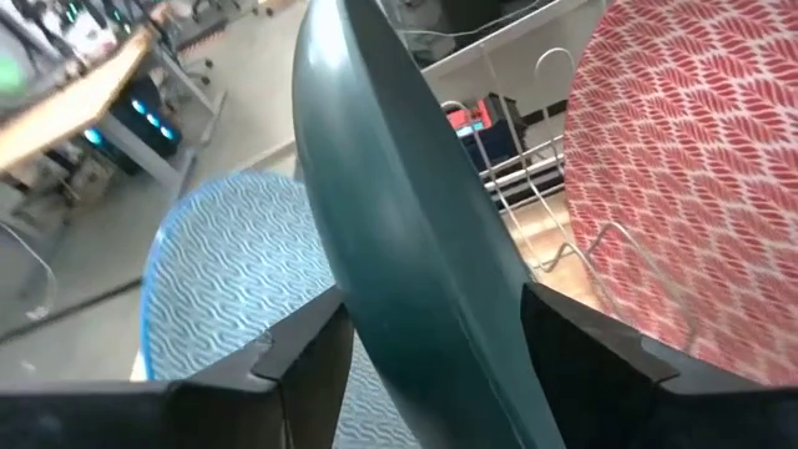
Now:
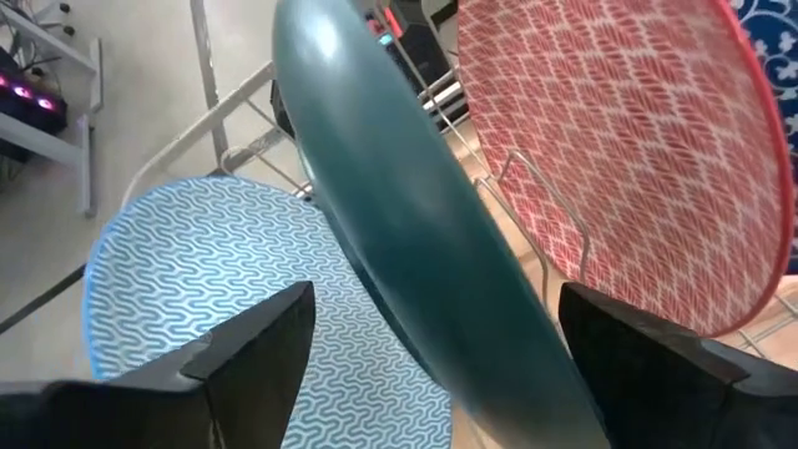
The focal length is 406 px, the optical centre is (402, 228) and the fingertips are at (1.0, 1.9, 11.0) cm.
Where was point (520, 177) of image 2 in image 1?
[610, 256]
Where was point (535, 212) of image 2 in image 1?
[622, 297]
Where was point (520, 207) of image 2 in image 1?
[604, 289]
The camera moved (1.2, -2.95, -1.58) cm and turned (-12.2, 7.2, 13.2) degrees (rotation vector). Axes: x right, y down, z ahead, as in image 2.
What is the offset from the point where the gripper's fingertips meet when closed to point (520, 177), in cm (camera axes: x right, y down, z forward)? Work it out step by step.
Match in image 1: (610, 256)
Lens distortion: small
Corrected for the turn = (610, 256) rotated by (12.2, -7.2, -13.2) degrees = (544, 129)
Parallax in y = 129 − 177 = -48 px
Pixels from centre = 129 − 228 = -99 px
Depth = (focal length × move down − pixels from centre × move ahead) / parallax = (406 × (-2.95) − (-99) × (-1.58)) / (-48) = (-1197.7 − 156.42) / (-48) = -1354.12 / (-48) = 28.2 cm
Right of the camera = (x − centre x) × depth / focal length = (520 − 402) × 28.2 / 406 = 8.2 cm
Down from the camera = (y − centre y) × depth / focal length = (177 − 228) × 28.2 / 406 = -3.5 cm
From the fingertips = (right, down, depth) − fingertips = (8.2, -3.5, 28.2) − (1.0, 1.9, 11.0) = (7.2, -5.4, 17.2) cm
Is that point where the fingertips would close? no
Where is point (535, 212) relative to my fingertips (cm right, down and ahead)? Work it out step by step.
Match in image 1: (622, 297)
Lens distortion: small
Corrected for the turn = (622, 297) rotated by (12.2, -7.2, -13.2) degrees = (560, 166)
Parallax in y = 166 − 212 = -46 px
Pixels from centre = 166 − 228 = -62 px
Depth = (focal length × move down − pixels from centre × move ahead) / parallax = (406 × (-2.95) − (-62) × (-1.58)) / (-46) = (-1197.7 − 97.96) / (-46) = -1295.66 / (-46) = 28.2 cm
Right of the camera = (x − centre x) × depth / focal length = (535 − 402) × 28.2 / 406 = 9.2 cm
Down from the camera = (y − centre y) × depth / focal length = (212 − 228) × 28.2 / 406 = -1.1 cm
From the fingertips = (right, down, depth) − fingertips = (9.2, -1.1, 28.2) − (1.0, 1.9, 11.0) = (8.2, -3.0, 17.2) cm
Is that point where the fingertips would close? no
